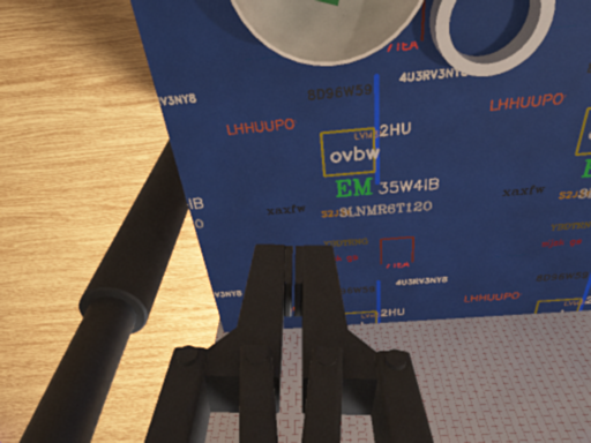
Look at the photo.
**How much further from the lens than the spot at (528, 182) is the spot at (13, 256)? Say it as you would aloud.**
ninety-seven centimetres

**How much further from the lens than the spot at (571, 127) is the spot at (456, 323)? Say it as you would aloud.**
fifteen centimetres

**How much further from the lens than the spot at (424, 242) is the spot at (12, 61)? Say it as you would aloud.**
fifty-seven centimetres

